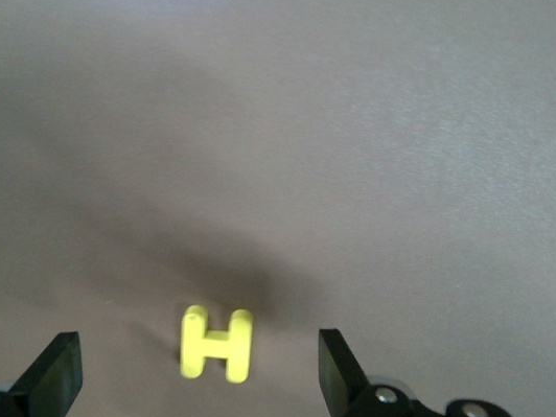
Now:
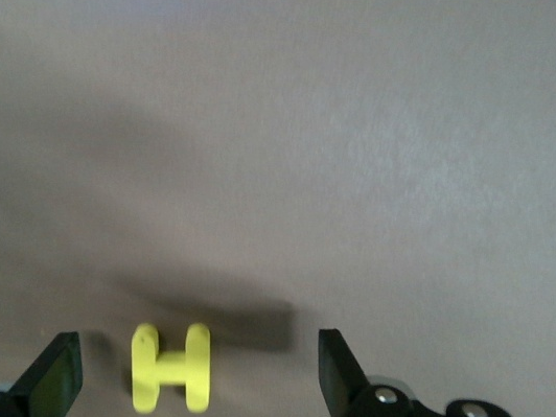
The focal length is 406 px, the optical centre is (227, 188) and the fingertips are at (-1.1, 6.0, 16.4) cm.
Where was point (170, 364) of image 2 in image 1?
[215, 340]
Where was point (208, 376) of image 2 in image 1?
[248, 354]
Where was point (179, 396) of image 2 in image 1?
[222, 368]
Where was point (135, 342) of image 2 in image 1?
[186, 318]
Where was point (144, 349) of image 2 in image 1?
[193, 325]
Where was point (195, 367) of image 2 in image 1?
[237, 345]
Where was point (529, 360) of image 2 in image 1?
out of view
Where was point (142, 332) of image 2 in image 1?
[193, 311]
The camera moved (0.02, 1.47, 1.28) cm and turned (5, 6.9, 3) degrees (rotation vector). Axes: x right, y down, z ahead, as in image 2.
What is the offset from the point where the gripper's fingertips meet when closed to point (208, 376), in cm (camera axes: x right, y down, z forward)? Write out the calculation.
In image 1: (248, 354)
Lens distortion: small
Corrected for the turn = (248, 354) rotated by (-5, -6.9, -3) degrees = (209, 397)
Shift in y = 397 - 376 = 21 px
Pixels from centre = 397 - 188 = 209 px
Depth = (focal length * move down - pixels from centre * move ahead) / shift = (406 * 1.47 - 209 * 1.28) / 21 = (596.82 - 267.52) / 21 = 329.3 / 21 = 15.7 cm
Right of the camera = (x - centre x) * depth / focal length = (208 - 227) * 15.7 / 406 = -0.7 cm
Down from the camera = (y - centre y) * depth / focal length = (376 - 188) * 15.7 / 406 = 7.3 cm
Offset = (right, down, depth) - fingertips = (-0.7, 7.3, 15.7) - (-1.1, 6.0, 16.4) = (0.4, 1.3, -0.7) cm
Between the fingers? maybe
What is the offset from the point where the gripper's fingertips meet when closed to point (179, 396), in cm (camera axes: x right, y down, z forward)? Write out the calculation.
In image 1: (222, 368)
Lens distortion: small
Corrected for the turn = (222, 368) rotated by (-5, -6.9, -3) degrees = (182, 415)
Shift in y = 415 - 396 = 19 px
Pixels from centre = 415 - 188 = 227 px
Depth = (focal length * move down - pixels from centre * move ahead) / shift = (406 * 1.47 - 227 * 1.28) / 19 = (596.82 - 290.56) / 19 = 306.26 / 19 = 16.1 cm
Right of the camera = (x - centre x) * depth / focal length = (179 - 227) * 16.1 / 406 = -1.9 cm
Down from the camera = (y - centre y) * depth / focal length = (396 - 188) * 16.1 / 406 = 8.2 cm
Offset = (right, down, depth) - fingertips = (-1.9, 8.2, 16.1) - (-1.1, 6.0, 16.4) = (-0.8, 2.2, -0.3) cm
Between the fingers? no
